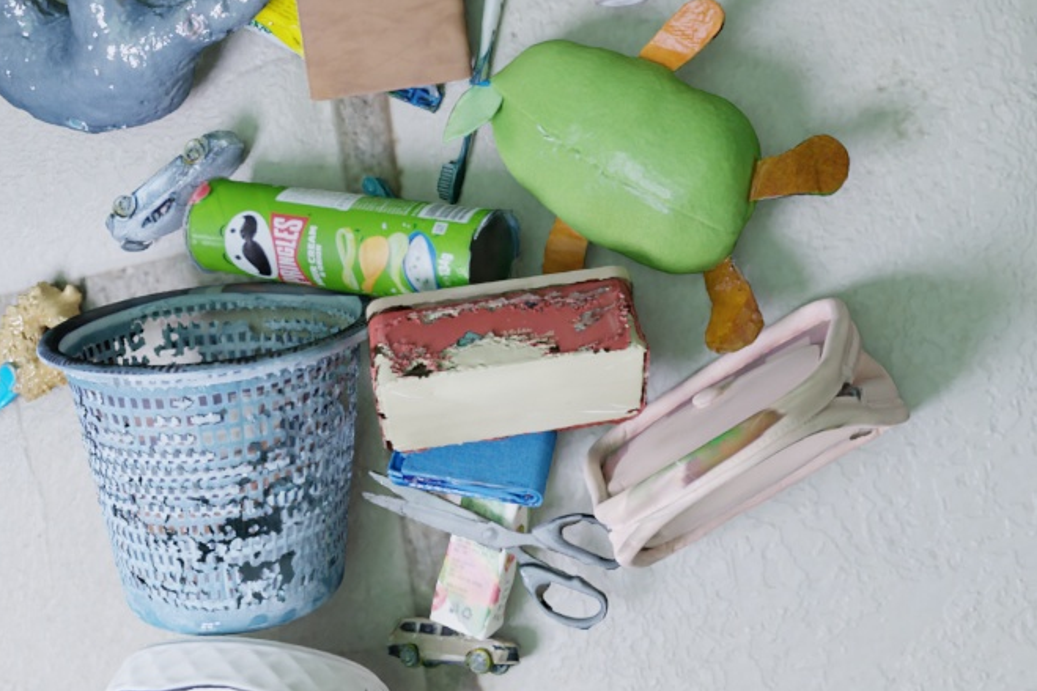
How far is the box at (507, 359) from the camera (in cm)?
89.1
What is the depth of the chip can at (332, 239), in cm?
98.4
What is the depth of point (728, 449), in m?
0.781
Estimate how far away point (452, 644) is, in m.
0.966
